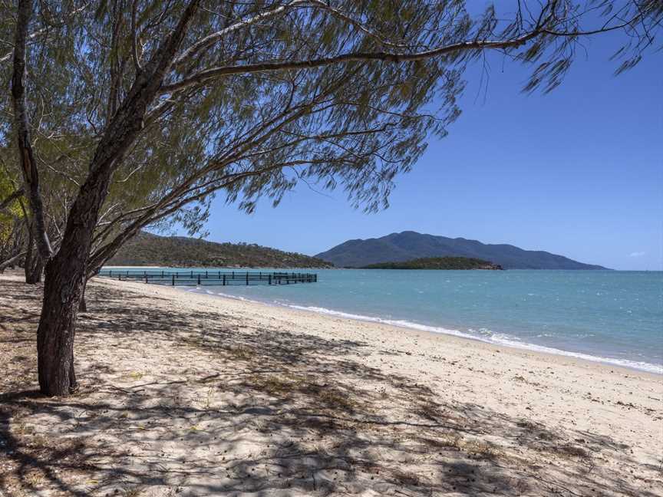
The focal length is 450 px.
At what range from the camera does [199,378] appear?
4.09 m

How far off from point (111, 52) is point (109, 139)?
161 cm

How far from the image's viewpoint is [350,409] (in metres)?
3.68

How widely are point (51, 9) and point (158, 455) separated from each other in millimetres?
4287

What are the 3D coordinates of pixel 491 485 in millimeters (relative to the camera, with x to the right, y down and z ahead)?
(861, 1278, 2426)

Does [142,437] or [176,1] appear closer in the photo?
[142,437]

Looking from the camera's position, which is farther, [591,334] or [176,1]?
[591,334]

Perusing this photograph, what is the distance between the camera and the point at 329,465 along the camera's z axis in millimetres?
2508

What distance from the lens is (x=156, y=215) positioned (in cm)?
680

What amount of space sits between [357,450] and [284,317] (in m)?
10.9

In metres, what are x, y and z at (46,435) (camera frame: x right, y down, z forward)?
(-1.62, 1.06, 2.57)

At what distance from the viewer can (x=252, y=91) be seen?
5.87 m

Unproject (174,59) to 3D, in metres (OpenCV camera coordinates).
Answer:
(-1.15, -1.38, 3.29)

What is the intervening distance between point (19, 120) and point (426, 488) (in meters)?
3.71

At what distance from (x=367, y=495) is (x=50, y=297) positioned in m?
2.48

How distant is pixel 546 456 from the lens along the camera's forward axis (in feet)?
10.4

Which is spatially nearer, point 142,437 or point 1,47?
point 142,437

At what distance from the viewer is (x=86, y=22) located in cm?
463

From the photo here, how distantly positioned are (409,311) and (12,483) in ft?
62.9

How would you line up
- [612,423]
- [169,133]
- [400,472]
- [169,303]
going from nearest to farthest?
[400,472] → [612,423] → [169,133] → [169,303]

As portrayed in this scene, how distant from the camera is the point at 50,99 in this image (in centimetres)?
605

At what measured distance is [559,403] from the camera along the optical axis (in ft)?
17.3

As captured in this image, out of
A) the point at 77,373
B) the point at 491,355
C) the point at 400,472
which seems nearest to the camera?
the point at 400,472
